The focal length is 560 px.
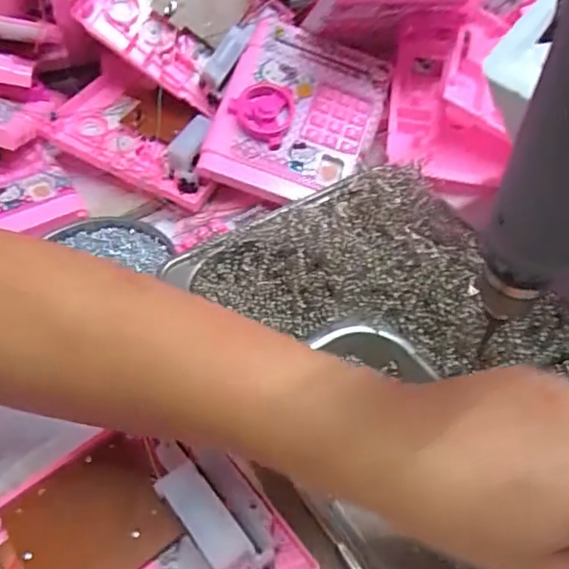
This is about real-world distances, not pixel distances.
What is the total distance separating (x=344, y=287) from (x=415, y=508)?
0.17m

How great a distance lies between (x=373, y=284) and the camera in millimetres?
359

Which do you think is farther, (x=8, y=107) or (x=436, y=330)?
(x=8, y=107)

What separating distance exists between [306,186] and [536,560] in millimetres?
317

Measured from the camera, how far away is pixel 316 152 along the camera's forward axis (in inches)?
18.58

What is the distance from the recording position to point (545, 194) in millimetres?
177

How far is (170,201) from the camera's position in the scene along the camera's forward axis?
48.2cm

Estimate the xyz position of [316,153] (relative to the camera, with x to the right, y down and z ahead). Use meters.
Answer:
(0.026, -0.109, 0.472)

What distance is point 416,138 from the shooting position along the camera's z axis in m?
0.50

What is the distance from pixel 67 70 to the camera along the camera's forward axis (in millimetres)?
601

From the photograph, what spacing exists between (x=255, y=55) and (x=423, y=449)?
1.274 ft

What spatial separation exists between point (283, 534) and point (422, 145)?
34.6 cm

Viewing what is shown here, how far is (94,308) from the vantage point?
0.23m

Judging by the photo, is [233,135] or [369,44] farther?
[369,44]

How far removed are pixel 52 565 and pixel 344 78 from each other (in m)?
0.43

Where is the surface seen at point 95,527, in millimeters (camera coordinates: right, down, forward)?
(-97, 125, 288)

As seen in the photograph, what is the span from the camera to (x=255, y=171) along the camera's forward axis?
1.519 feet

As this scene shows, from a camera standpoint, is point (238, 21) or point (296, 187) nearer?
point (296, 187)

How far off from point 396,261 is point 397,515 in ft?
0.59

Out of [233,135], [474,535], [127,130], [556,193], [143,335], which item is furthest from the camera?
[127,130]

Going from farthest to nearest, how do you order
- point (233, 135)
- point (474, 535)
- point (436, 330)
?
point (233, 135) → point (436, 330) → point (474, 535)

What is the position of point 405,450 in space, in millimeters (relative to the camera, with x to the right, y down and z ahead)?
(45, 61, 213)

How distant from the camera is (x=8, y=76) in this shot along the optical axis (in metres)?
0.48
